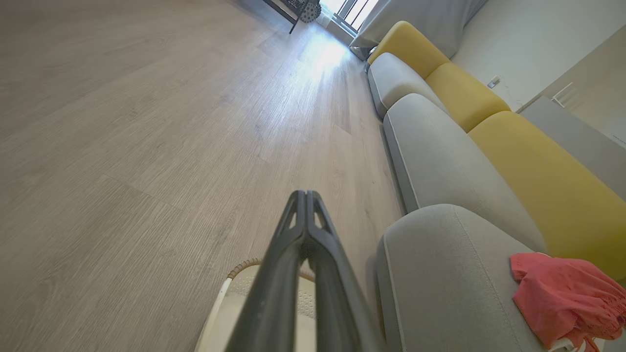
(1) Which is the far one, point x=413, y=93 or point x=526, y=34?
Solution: point x=526, y=34
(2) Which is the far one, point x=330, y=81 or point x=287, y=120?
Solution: point x=330, y=81
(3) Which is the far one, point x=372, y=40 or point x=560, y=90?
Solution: point x=372, y=40
